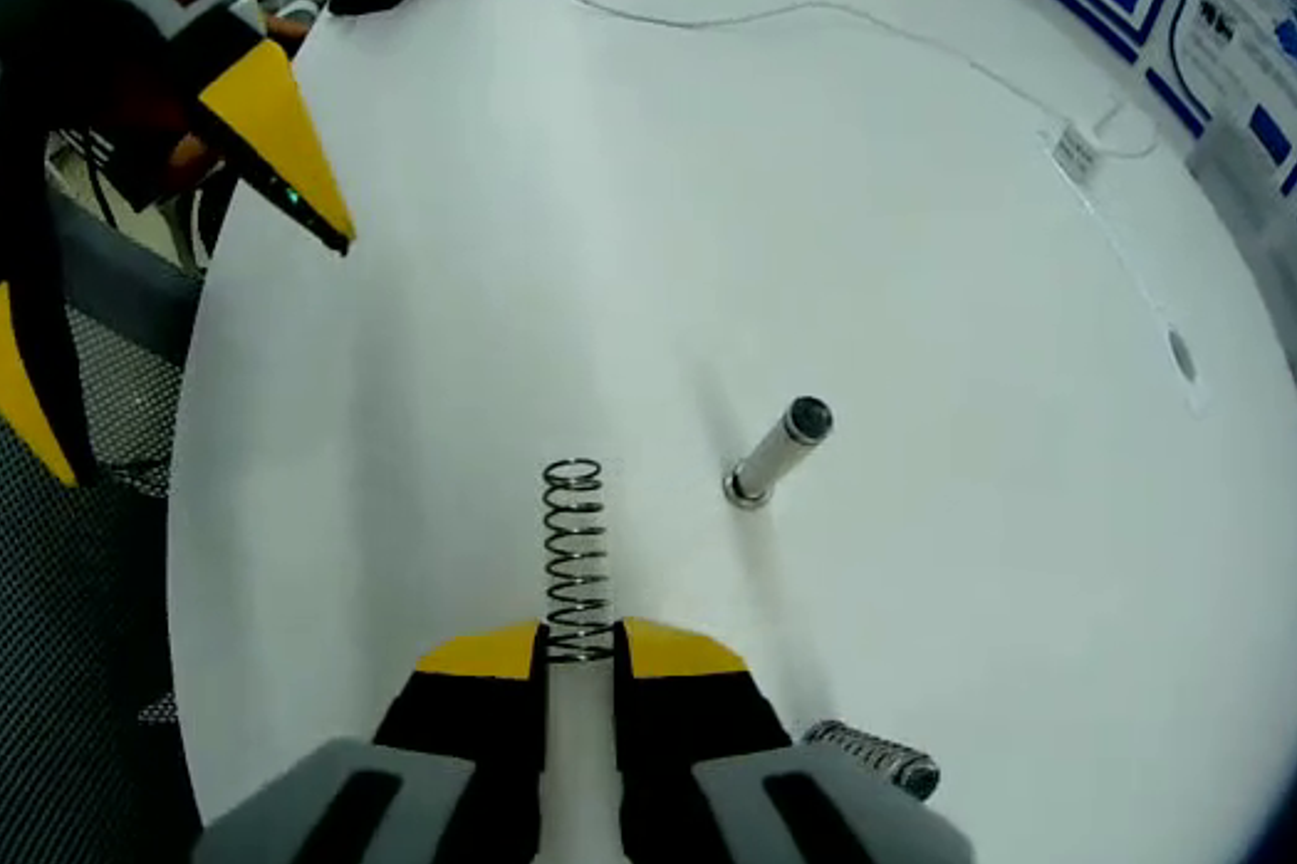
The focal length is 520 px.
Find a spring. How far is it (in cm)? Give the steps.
Pixel: (577, 568)
Endpoints: (545, 562), (604, 559)
Span in pixels = sqrt((604 - 545)**2 + (562 - 559)**2) = 59 px
Real span ~ 1.8 cm
Depth = focal length * real span / span in pixels = 520 * 1.8 / 59 = 15.9 cm
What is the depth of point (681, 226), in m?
0.21
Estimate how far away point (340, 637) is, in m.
0.14
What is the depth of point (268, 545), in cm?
15.5
